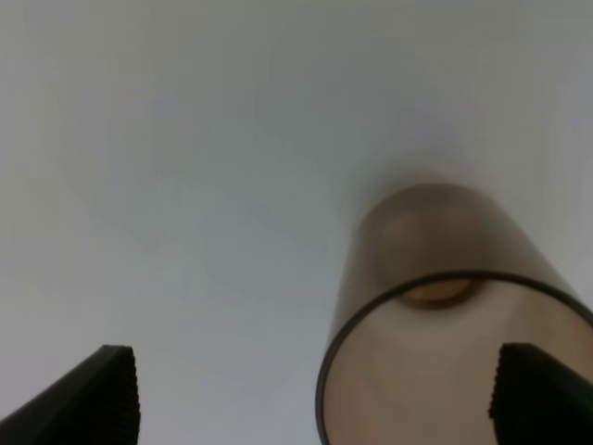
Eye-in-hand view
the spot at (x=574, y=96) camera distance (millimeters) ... 198
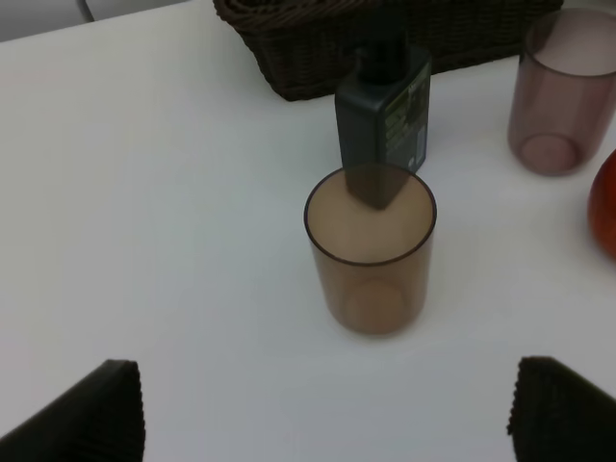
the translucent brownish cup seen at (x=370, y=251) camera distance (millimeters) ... 383
